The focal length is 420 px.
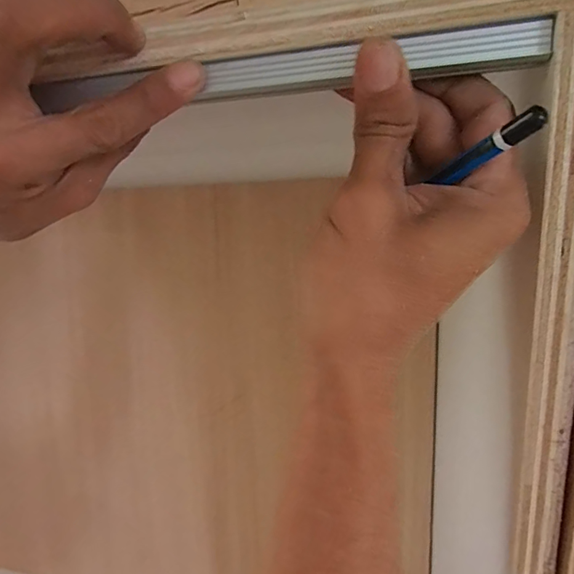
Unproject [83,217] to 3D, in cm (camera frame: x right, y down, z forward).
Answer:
(-30.1, -10.3, 61.8)

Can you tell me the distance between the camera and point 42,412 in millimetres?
721

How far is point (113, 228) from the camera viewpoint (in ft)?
2.020

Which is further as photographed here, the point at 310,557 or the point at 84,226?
the point at 84,226

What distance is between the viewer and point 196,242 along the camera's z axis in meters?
0.600

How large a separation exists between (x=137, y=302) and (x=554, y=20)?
23.14 inches

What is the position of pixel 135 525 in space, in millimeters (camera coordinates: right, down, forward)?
(-253, 398, 699)

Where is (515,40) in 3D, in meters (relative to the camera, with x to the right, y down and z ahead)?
(0.085, -0.092, 0.156)

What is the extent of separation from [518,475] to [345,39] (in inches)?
8.02

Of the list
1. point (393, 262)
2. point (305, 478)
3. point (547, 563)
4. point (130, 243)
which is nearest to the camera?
point (393, 262)

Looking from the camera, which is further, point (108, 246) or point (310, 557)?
point (108, 246)

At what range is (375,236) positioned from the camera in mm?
154

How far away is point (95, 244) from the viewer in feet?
2.050

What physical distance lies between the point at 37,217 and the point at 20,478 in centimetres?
76.1

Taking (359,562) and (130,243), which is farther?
(130,243)

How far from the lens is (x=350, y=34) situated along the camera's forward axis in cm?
16.5

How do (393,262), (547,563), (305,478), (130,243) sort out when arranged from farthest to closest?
(130,243)
(547,563)
(305,478)
(393,262)

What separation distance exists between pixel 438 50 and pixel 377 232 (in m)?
0.076

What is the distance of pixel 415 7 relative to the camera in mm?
157

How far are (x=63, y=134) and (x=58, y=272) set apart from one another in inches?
21.32

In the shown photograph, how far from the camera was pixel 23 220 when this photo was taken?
0.677ft

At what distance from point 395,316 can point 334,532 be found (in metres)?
0.091

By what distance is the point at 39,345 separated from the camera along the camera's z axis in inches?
27.31
